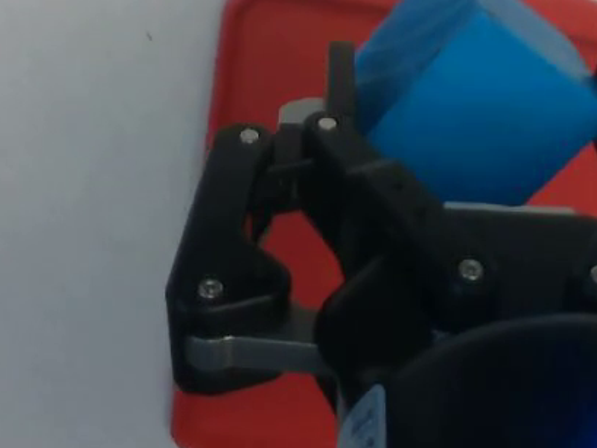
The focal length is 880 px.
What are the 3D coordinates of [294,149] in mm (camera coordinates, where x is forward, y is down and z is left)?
(183, -15, 1)

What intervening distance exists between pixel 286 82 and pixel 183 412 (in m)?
0.250

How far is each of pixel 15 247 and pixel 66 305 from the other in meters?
0.051

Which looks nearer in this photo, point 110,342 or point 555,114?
point 555,114

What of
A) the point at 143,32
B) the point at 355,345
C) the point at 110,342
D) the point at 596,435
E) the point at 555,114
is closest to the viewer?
the point at 596,435

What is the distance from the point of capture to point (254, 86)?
1.601 ft

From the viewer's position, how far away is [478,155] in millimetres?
200

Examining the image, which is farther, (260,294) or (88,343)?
(88,343)

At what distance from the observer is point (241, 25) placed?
0.468 m

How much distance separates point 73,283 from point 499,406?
1.591 ft

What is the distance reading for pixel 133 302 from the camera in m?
0.573

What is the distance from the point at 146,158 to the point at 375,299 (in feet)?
1.281

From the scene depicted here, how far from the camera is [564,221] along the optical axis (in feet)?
0.508

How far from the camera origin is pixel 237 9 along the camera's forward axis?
1.493 ft

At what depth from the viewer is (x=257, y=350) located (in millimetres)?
147

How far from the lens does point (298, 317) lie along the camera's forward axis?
0.506 feet

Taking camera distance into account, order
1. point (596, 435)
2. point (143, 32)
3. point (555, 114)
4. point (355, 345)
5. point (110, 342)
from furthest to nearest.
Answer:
1. point (110, 342)
2. point (143, 32)
3. point (555, 114)
4. point (355, 345)
5. point (596, 435)

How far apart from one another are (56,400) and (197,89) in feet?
0.843

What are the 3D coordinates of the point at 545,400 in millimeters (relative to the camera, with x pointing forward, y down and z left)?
(109, 22, -31)

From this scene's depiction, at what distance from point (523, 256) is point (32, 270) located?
18.14 inches

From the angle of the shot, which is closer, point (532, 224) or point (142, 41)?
point (532, 224)

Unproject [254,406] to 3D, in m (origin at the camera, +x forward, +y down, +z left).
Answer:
(0.622, 0.126, 0.030)

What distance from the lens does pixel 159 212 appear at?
536 millimetres
